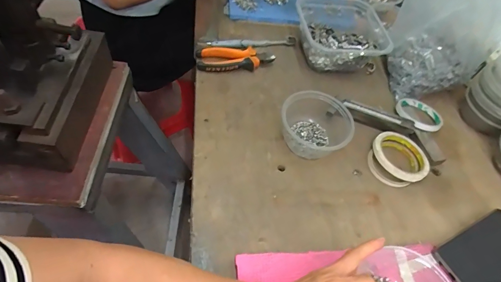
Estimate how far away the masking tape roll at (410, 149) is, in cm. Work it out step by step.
Opposite edges: (377, 135), (424, 177)
Physical size parallel to the image plane ≈ 10.8 cm
Size in the image = sqrt((424 - 377)^2 + (177 - 135)^2) = 63 px
Focal length ≈ 310 px
Distance = focal length * physical size / size in the image = 310 * 10.8 / 63 = 53.1 cm
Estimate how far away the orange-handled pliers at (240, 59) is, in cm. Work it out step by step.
Opposite edges: (196, 59), (275, 59)
Physical size parallel to the image plane ≈ 15.4 cm
Size in the image = 275 - 196 = 79 px
Distance = focal length * physical size / size in the image = 310 * 15.4 / 79 = 60.4 cm
